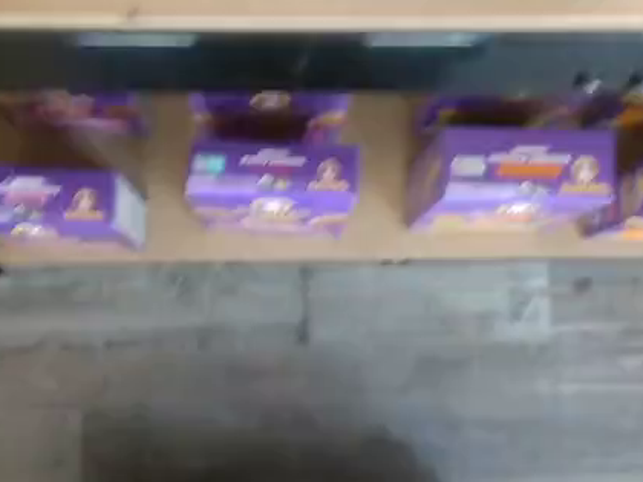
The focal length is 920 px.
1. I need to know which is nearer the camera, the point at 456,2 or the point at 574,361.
The point at 456,2 is in front.
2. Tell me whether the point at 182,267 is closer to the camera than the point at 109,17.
no
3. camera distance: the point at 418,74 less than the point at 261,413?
yes
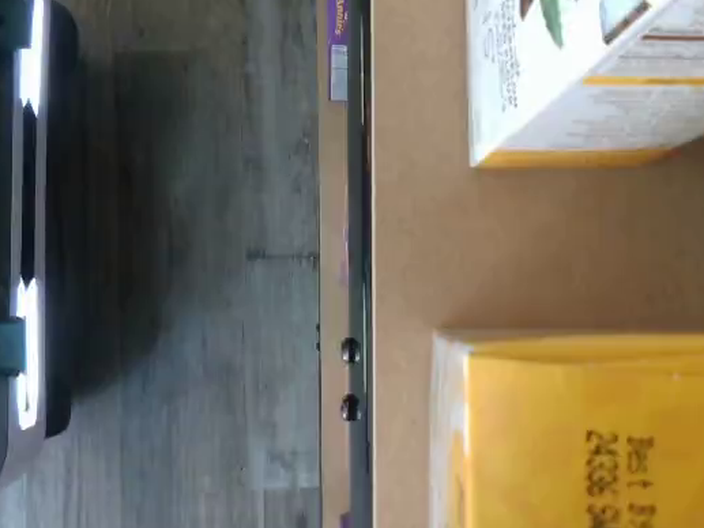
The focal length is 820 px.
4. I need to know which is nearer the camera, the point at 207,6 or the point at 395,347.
The point at 395,347 is in front.
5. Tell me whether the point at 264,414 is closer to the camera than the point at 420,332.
no
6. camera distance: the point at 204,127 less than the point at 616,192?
no
